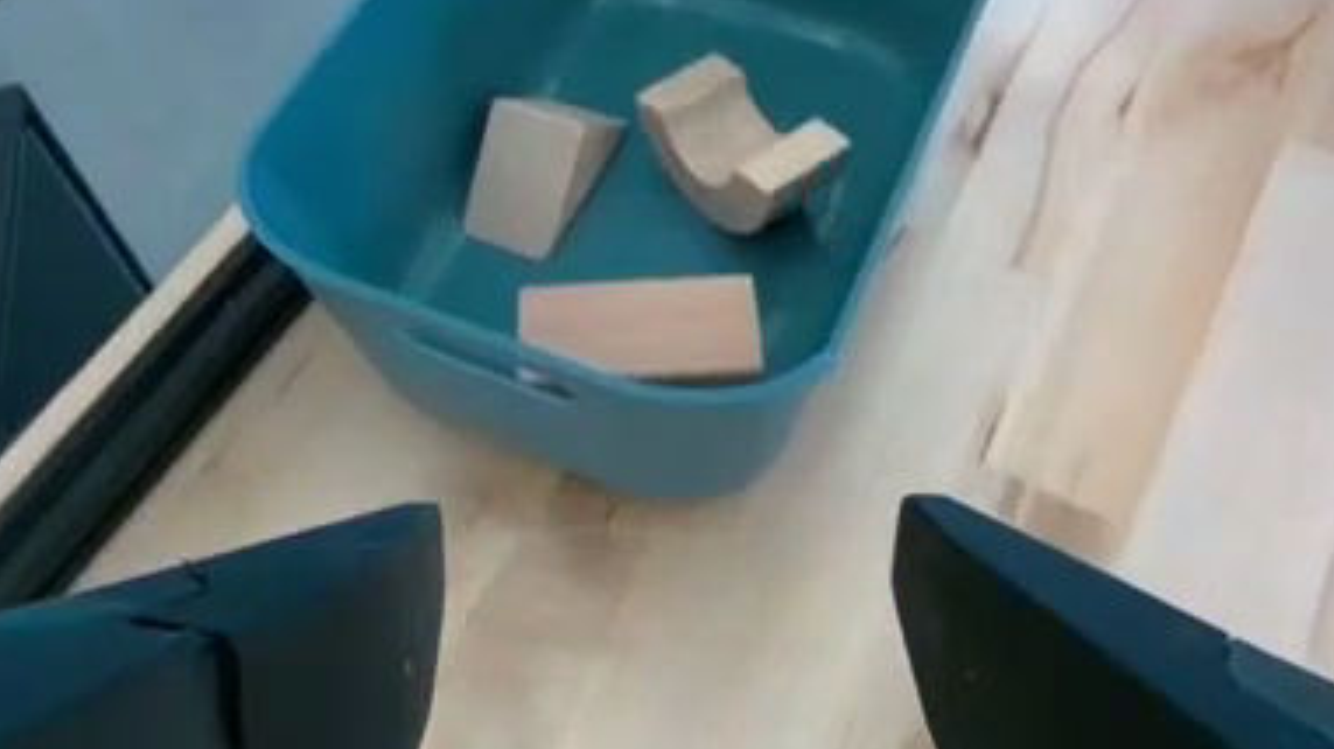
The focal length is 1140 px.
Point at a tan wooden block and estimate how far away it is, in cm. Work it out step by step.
Location: (544, 148)
Opposite edges: (517, 254), (559, 106)
Size in the image = sqrt((559 - 517)**2 + (254 - 106)**2) = 154 px
Actual size ~ 4.5 cm
Depth = focal length * actual size / size in the image = 1140 * 4.5 / 154 = 33.3 cm
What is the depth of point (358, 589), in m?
0.084
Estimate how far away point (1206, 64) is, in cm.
36.0
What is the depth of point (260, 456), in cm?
31.1
